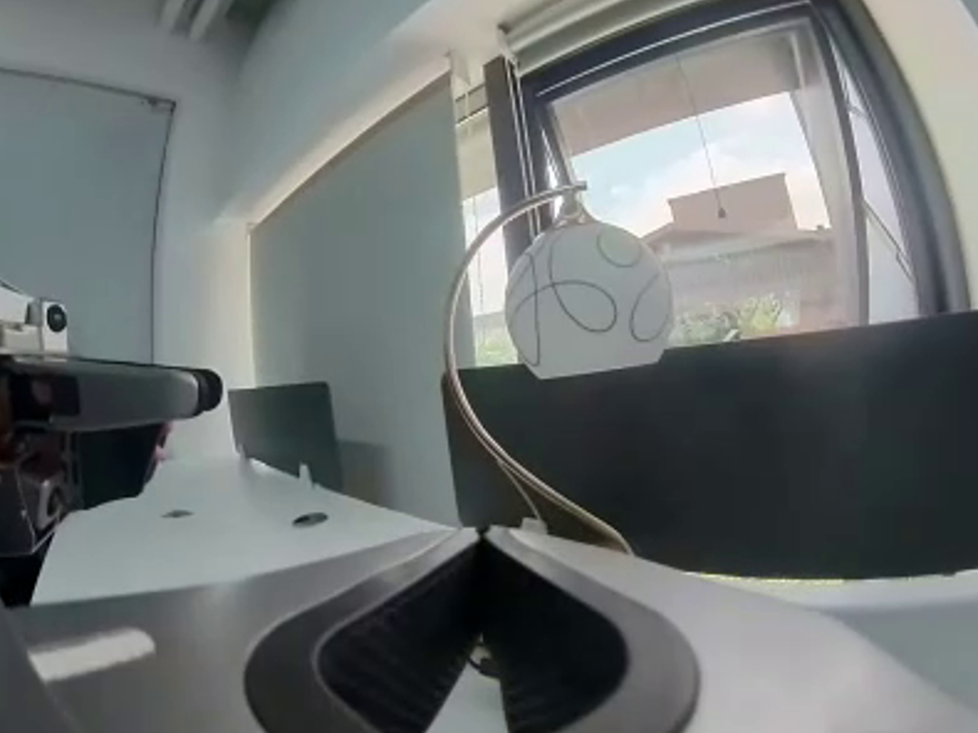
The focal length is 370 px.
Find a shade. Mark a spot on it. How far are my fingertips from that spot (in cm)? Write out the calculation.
Where the fingertips would meet: at (476, 524), depth ≈ 10.7 cm
Shade: at (583, 303), depth ≈ 23.3 cm
Ahead = object depth − fingertip depth = 23.3 − 10.7 = 12.6 cm
Right of the fingertips ≈ 6.0 cm
Down from the fingertips ≈ -8.2 cm
Distance = √(ahead² + right² + down²) = √(12.6² + 6.0² + (-8.2)²) = 16.2 cm
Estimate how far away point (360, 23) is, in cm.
74.0
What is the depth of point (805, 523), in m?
0.26
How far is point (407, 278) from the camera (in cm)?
83.8
